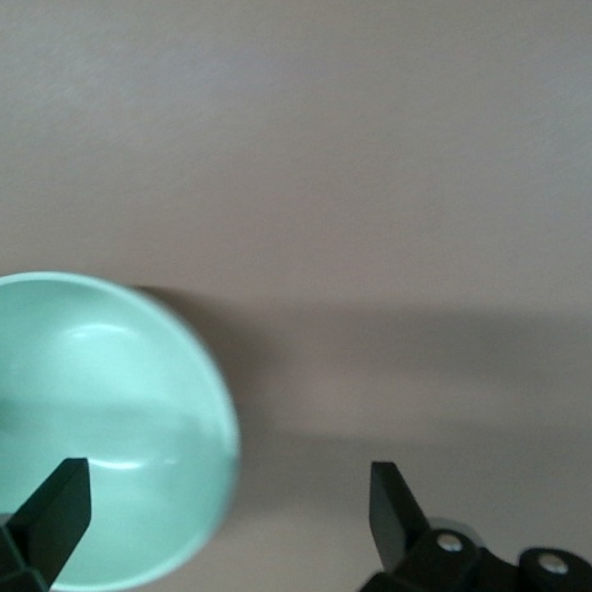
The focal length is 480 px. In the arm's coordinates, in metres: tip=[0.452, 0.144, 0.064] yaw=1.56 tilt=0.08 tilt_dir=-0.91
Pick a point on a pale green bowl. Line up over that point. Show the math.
Pale green bowl: at (47, 366)
Spot straight below the gripper: (251, 397)
Error right in the picture ~ -0.096 m
Error up in the picture ~ 0.018 m
Picture right, in the arm's axes = (cos(yaw), sin(yaw)) = (cos(1.56), sin(1.56)) = (0.011, 1.000)
Picture up, in the arm's axes = (-sin(yaw), cos(yaw)) = (-1.000, 0.011)
Move = error right * picture right + error up * picture up = -0.096 * (0.011, 1.000) + 0.018 * (-1.000, 0.011) = (-0.019, -0.096) m
Target = tip + move = (0.452, 0.144) + (-0.019, -0.096) = (0.433, 0.048) m
Length of the move = sqrt((-0.019)**2 + (-0.096)**2) = 0.098 m
Lined up before the move (within 0.02 m)? 0.098 >= 0.02, so no
